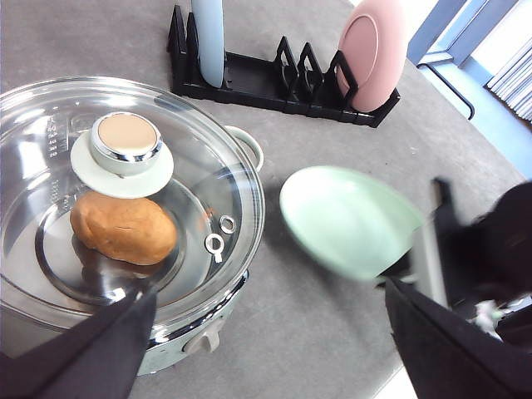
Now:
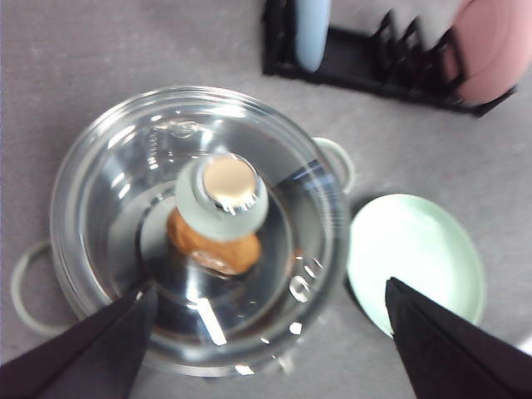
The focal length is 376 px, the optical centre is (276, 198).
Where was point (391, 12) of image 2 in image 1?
[284, 39]
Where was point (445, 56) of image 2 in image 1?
[336, 75]
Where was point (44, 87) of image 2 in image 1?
out of view
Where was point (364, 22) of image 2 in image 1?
[265, 53]
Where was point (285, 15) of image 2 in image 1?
[187, 40]
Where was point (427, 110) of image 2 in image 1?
[330, 122]
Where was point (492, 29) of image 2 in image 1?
[369, 44]
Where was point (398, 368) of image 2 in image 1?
[336, 352]
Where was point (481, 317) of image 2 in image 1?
hidden
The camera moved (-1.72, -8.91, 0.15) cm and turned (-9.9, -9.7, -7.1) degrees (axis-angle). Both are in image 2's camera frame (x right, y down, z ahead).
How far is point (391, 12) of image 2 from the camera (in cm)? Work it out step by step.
Same point in image 1: (284, 39)
Lens distortion: small
Without the rotation = (284, 39) rotated by (9.9, 9.7, 7.1) degrees = (379, -43)
Disparity in y = -43 - 12 = -55 px
Pixels from centre = -43 - 198 = -241 px
Depth = (focal length × move down - pixels from centre × move ahead) / disparity = (376 × (-8.91) - (-241) × 0.15) / (-55) = (-3350.16 - (-36.15)) / (-55) = -3314.01 / (-55) = 60.3 cm
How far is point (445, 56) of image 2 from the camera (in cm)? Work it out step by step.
Same point in image 1: (336, 75)
Lens distortion: small
Without the rotation = (336, 75) rotated by (9.9, 9.7, 7.1) degrees = (433, 4)
Disparity in y = 4 - 56 = -52 px
Pixels from centre = 4 - 198 = -194 px
Depth = (focal length × move down - pixels from centre × move ahead) / disparity = (376 × (-8.91) - (-194) × 0.15) / (-52) = (-3350.16 - (-29.1)) / (-52) = -3321.06 / (-52) = 63.9 cm
